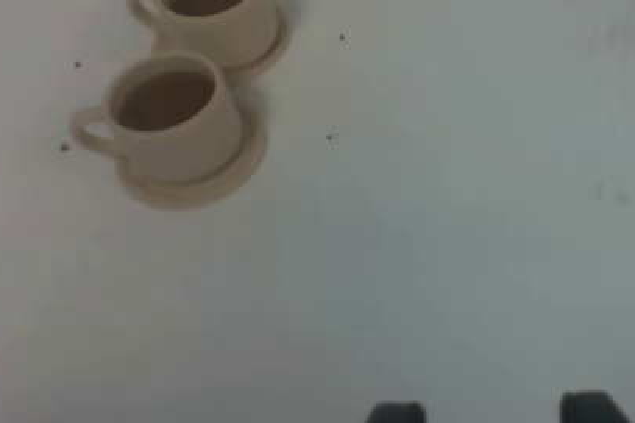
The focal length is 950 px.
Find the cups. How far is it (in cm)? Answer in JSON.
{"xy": [170, 103], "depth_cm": 46.0}
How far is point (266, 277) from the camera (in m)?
0.421
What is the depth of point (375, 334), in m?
0.401
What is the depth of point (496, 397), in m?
0.381
